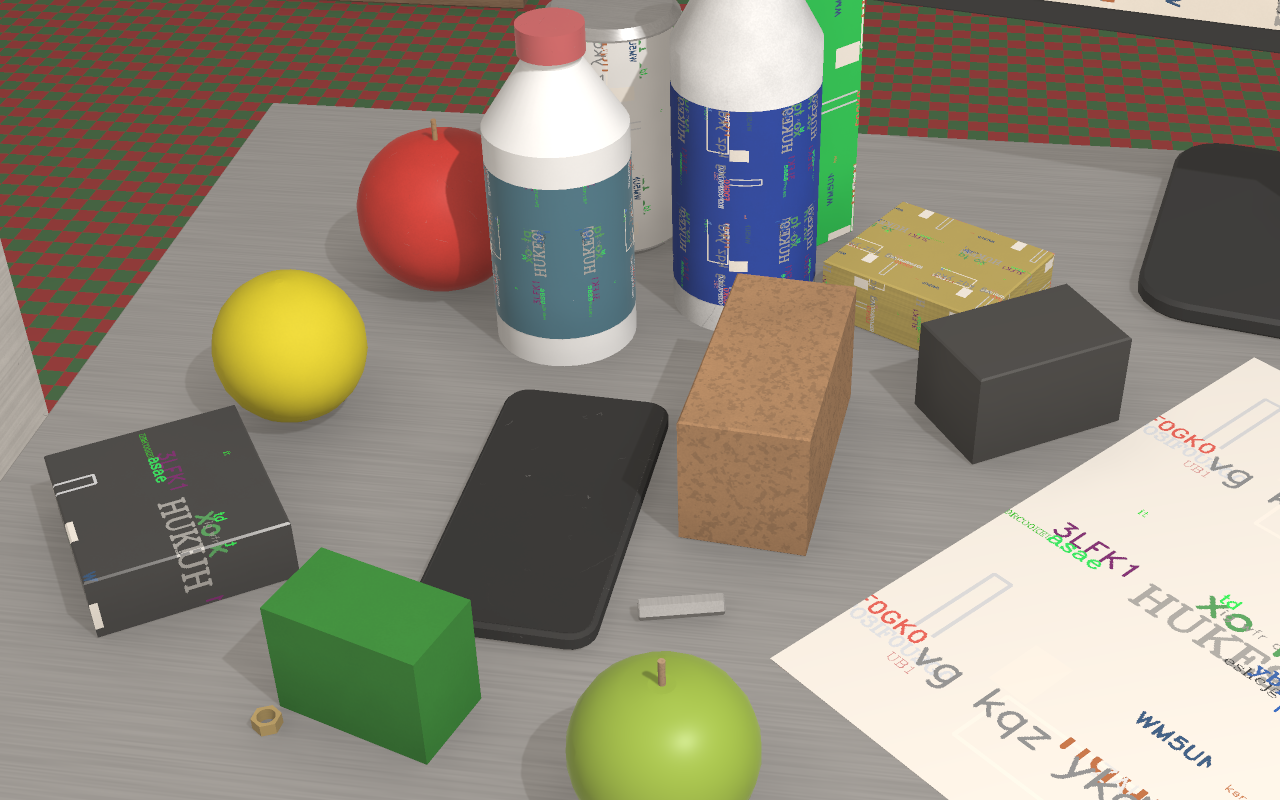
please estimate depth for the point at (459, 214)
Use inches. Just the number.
32

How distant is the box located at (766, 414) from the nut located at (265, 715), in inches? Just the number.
9

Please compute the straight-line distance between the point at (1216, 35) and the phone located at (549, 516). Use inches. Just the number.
15

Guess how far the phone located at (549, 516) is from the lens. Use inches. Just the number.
28

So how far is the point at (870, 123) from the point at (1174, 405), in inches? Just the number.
90

